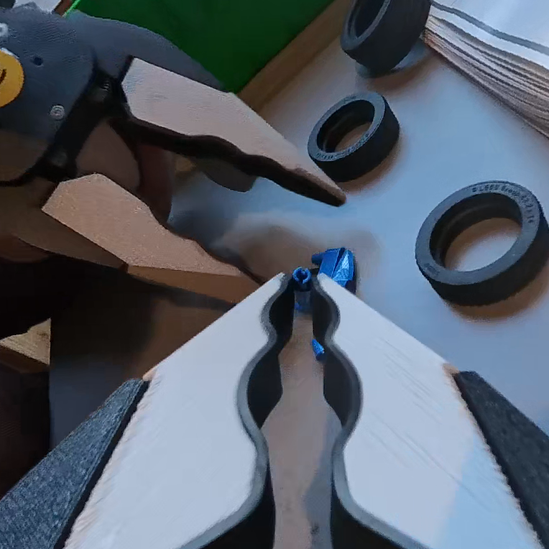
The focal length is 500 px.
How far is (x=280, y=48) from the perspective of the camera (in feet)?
1.189

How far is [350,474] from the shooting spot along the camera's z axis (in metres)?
0.073

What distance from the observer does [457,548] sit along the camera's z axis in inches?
2.38

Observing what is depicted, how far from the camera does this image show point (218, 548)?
6.3 cm

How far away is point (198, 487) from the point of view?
0.071m

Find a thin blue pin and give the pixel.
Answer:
[301, 288]

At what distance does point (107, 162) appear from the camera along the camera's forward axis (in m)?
0.230
